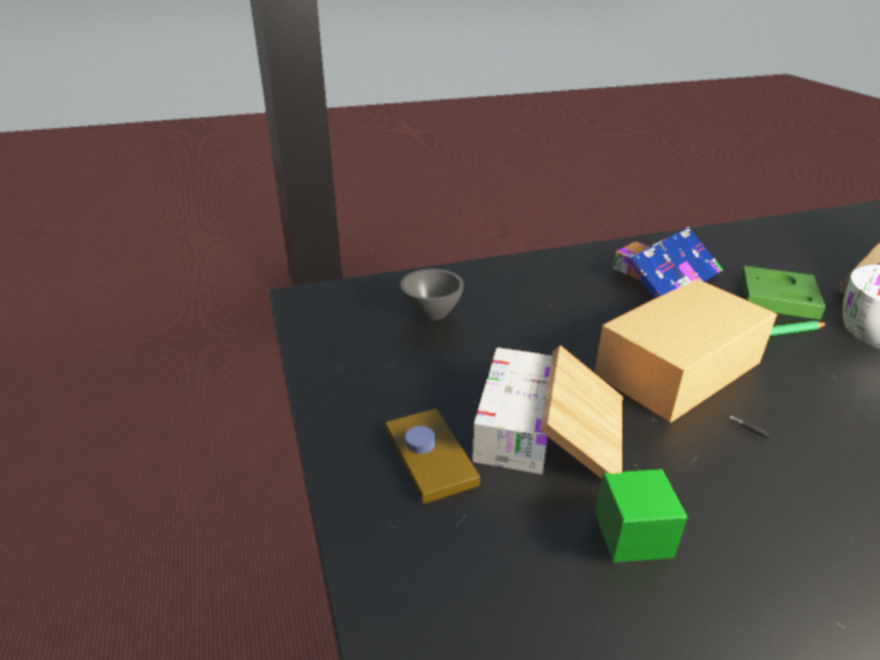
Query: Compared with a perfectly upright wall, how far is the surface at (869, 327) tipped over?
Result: Approx. 13°.
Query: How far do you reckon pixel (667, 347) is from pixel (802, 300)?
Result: Approx. 32.6 cm.
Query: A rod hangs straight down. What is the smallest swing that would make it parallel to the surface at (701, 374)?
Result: Approx. 0°.
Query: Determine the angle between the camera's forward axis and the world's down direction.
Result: Approx. 57°.
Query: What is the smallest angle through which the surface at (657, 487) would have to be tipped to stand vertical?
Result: Approx. 90°.
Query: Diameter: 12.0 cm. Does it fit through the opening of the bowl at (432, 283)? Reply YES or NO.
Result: NO.
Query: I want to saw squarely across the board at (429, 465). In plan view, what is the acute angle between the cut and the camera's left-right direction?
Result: Approx. 23°.
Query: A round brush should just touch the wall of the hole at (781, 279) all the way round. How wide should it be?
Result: Approx. 3.9 cm.
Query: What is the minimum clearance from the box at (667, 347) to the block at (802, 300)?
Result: Approx. 10.5 cm.
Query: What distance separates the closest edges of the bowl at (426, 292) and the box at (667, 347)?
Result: Approx. 19.4 cm.
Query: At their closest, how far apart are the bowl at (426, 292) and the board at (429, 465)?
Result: Approx. 17.5 cm.
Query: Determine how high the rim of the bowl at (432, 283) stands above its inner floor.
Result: Approx. 4.0 cm.
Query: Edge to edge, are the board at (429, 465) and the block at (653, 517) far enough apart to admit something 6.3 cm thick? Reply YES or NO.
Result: YES.
